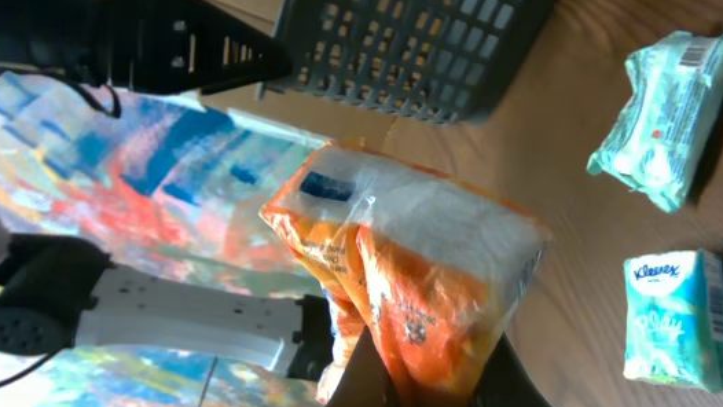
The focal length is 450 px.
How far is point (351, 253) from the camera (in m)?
0.072
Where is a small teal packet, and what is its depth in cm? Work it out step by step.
Location: (676, 297)
Edges: (680, 252), (680, 385)
Apparent size = 385 - 252 = 133 px
True size ≈ 7.2 cm
Depth = focal length · true size / apparent size = 450 · 7.2 / 133 = 24.4 cm
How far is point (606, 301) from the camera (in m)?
0.328
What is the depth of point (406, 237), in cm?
6.9
